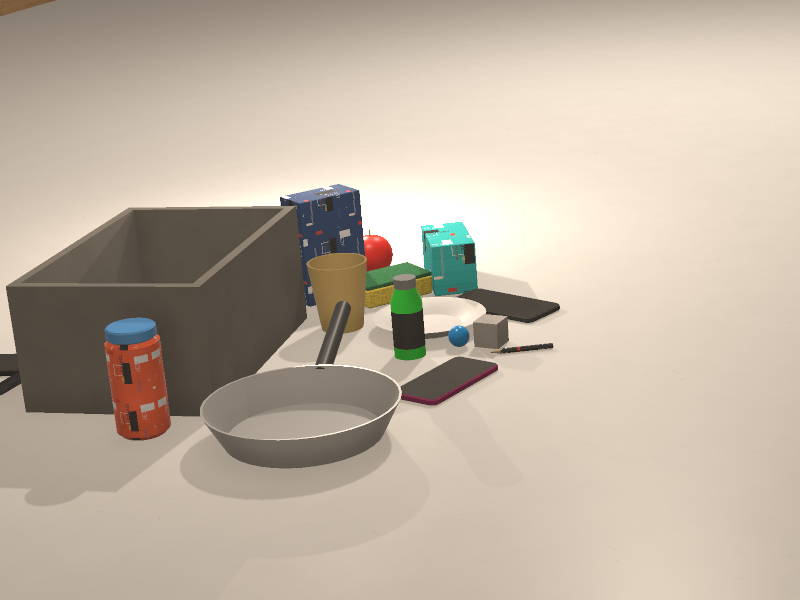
more distant of the pan at (304,409) / the phone at (511,305) = phone
estimated depth of the box at (449,258) (m) = 2.34
pixel (298,450) or pixel (630,324) in front = pixel (298,450)
distance camera to the pencil at (523,348) (m) = 2.09
distance camera to pixel (205,199) (m) = 3.06
camera-to-pixel (629,540) distance (m) = 1.55
true distance the box at (449,258) to pixel (299,411) (m) = 0.49
